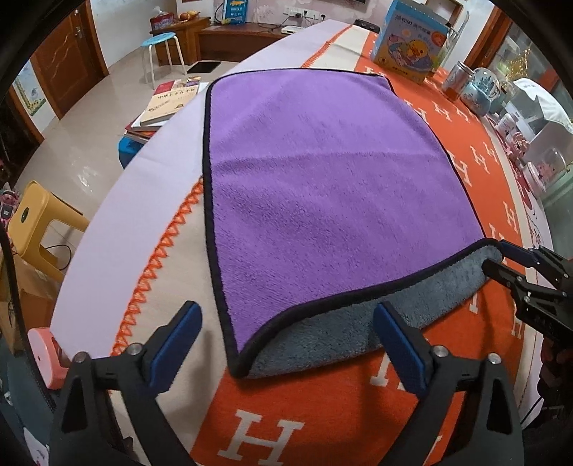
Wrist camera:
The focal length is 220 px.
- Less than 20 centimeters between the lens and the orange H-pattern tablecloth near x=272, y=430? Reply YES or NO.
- YES
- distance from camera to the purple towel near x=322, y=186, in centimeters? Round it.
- Roughly 17 centimeters
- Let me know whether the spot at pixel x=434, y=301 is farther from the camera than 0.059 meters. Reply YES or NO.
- YES
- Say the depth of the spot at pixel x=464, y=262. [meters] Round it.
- Roughly 0.16 meters
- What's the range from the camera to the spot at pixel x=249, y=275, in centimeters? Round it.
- Roughly 14 centimeters
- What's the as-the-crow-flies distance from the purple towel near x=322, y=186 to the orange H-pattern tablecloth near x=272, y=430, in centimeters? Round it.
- Roughly 18 centimeters
